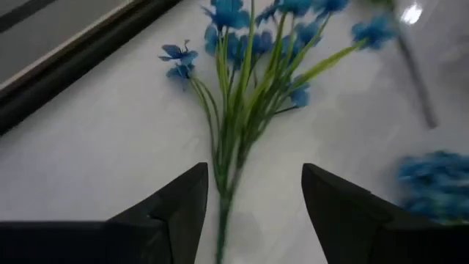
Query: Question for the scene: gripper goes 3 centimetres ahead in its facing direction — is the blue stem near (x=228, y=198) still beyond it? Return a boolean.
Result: True
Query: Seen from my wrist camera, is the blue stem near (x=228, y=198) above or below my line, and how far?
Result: 6 centimetres down
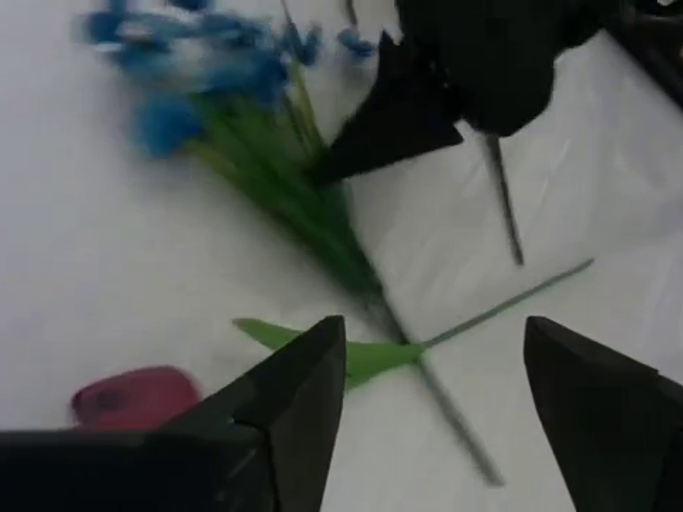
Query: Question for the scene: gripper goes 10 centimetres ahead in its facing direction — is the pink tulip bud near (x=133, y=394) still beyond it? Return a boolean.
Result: False
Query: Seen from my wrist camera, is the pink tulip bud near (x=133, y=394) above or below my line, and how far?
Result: 6 centimetres down
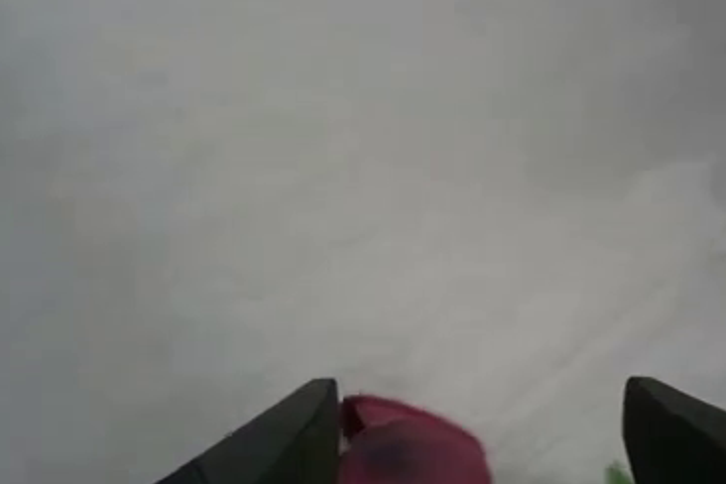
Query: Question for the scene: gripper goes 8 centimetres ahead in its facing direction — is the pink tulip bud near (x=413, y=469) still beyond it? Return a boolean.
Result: False
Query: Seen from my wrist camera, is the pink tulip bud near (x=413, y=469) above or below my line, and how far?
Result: 4 centimetres down
